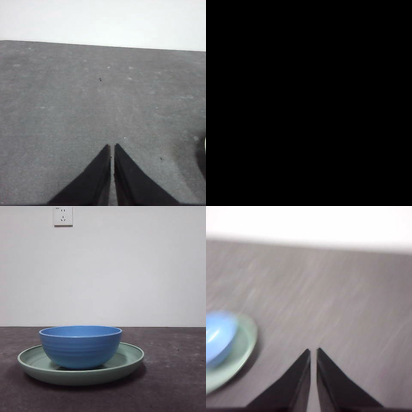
Which sits further from the lens, the point at [0, 40] or the point at [63, 142]? the point at [0, 40]
Between the point at [201, 25] and the point at [0, 40], how far is it in mm? about 719 millimetres
What is the true 3D distance from the point at [125, 60] to the point at [68, 33] in mm? about 237 millimetres
Is the point at [68, 33] nearer than 400 millimetres to the camera or not? Answer yes or no. no
From where the camera sits, does the point at [125, 60] lie nearer than the point at [201, 25]? Answer yes or no. yes
Okay, the point at [150, 77] versus the point at [151, 132]: which one's closer to the camera? the point at [151, 132]
